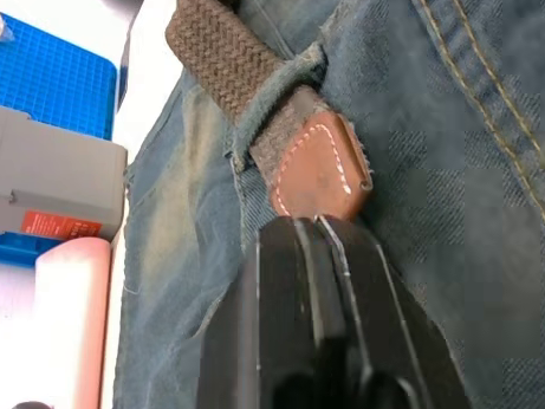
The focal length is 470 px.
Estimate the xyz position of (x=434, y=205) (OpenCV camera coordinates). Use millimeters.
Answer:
(36, 0, 104)

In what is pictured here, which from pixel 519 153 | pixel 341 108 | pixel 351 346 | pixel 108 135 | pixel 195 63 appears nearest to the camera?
pixel 351 346

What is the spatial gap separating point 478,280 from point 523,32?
0.053m

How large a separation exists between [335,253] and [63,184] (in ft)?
1.553

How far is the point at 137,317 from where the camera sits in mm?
322

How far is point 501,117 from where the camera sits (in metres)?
0.097

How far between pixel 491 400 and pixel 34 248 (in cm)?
52.9

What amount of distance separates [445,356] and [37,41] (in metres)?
0.740

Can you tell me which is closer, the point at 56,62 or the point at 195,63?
the point at 195,63

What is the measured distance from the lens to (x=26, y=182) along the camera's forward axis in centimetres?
46.6

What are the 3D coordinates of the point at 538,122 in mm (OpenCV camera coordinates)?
(52, -16, 91)

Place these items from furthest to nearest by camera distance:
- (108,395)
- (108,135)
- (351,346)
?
1. (108,135)
2. (108,395)
3. (351,346)

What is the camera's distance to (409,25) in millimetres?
117

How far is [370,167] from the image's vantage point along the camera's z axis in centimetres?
12.1

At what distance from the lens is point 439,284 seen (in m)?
0.099

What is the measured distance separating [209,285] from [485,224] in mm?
148

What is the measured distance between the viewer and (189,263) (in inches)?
10.20

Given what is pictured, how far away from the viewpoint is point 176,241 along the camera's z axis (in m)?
0.292

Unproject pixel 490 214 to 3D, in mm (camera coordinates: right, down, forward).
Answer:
(44, 2, 94)

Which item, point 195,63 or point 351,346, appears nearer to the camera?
point 351,346

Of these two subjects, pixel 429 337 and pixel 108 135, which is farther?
pixel 108 135

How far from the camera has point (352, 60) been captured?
0.430 ft
